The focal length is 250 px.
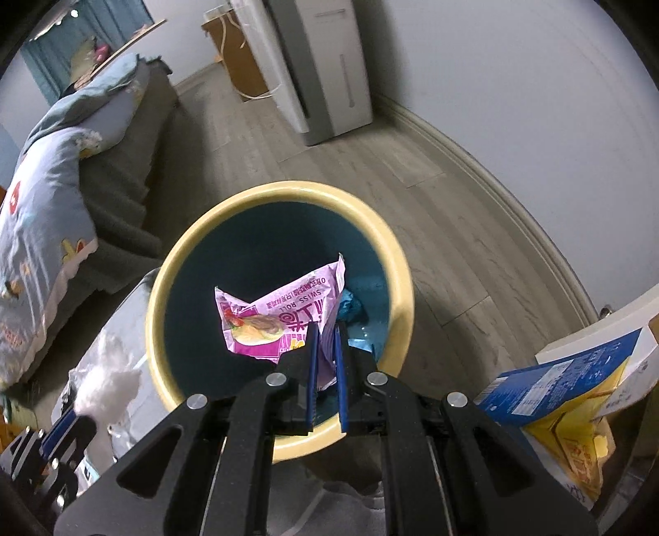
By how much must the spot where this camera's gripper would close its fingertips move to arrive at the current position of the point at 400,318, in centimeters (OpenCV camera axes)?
(5.0, -0.3, 3.9)

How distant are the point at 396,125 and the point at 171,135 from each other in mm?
1216

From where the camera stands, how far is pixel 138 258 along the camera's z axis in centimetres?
47.0

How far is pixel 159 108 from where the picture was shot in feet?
3.008

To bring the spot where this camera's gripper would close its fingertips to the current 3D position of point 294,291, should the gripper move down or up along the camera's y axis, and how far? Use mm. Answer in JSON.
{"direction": "up", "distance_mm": 25}

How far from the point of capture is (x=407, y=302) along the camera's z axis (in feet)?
0.561

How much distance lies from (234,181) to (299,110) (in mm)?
287

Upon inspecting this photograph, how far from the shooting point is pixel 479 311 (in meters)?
0.397

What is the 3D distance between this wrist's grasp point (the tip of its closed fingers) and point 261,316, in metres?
0.045

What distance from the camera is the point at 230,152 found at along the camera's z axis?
79.5 cm

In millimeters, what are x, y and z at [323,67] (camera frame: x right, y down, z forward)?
(-8, -515, 495)

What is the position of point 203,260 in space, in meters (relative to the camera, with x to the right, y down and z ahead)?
(-0.144, -0.012, 0.273)

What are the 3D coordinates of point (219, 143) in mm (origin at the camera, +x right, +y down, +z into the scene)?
(-424, -506, 857)

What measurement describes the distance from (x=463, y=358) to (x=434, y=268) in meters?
0.178

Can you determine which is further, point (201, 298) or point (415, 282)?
point (415, 282)

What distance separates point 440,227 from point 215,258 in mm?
432

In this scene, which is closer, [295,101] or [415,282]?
[415,282]

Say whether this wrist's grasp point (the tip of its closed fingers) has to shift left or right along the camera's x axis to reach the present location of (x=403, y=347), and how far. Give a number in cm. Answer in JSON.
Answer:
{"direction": "right", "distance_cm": 5.0}

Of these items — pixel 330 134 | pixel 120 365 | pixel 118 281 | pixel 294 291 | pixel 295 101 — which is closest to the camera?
pixel 294 291

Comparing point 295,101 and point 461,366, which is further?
point 295,101

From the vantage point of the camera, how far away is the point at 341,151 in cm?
66.0

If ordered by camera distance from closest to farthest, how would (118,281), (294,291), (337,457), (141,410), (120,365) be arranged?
(294,291) → (141,410) → (120,365) → (337,457) → (118,281)

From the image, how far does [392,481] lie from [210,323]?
30.3cm

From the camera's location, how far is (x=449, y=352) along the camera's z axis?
0.380 metres

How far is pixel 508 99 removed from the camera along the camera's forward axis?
0.270 m

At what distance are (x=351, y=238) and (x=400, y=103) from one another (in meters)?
0.585

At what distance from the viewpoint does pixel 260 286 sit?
1.192 ft
